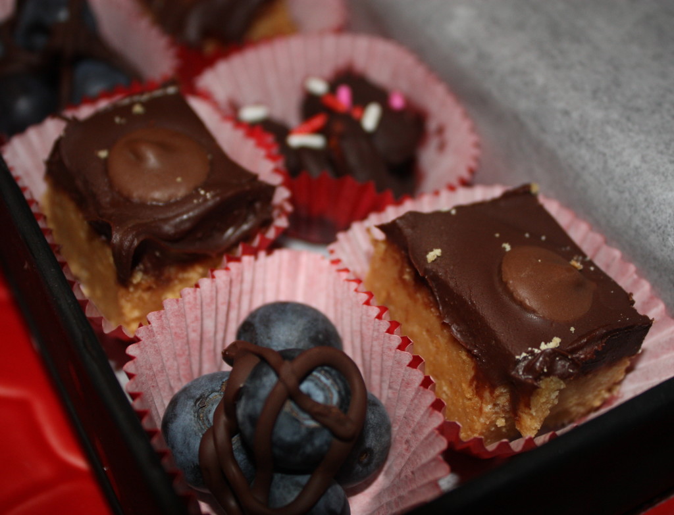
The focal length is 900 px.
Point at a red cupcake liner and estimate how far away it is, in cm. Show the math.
Location: (359, 330)
Edges: (164, 303), (445, 440)
Size in pixels = √((445 - 164)² + (440 - 303)²) = 313 px
Physical size ≈ 4.2 cm
Depth = focal length · physical size / size in pixels = 900 · 4.2 / 313 = 12.1 cm
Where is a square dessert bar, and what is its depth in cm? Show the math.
Location: (506, 313)
Edges: (389, 222), (611, 394)
Size in pixels = √((611 - 389)² + (394 - 222)²) = 281 px
Physical size ≈ 3.7 cm
Depth = focal length · physical size / size in pixels = 900 · 3.7 / 281 = 11.9 cm
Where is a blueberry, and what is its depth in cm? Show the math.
Location: (291, 419)
Edges: (282, 350), (301, 472)
Size in pixels = √((301 - 282)² + (472 - 350)²) = 123 px
Physical size ≈ 1.4 cm
Depth = focal length · physical size / size in pixels = 900 · 1.4 / 123 = 10.2 cm
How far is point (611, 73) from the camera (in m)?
0.141
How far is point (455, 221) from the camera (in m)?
0.128
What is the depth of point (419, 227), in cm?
12.7
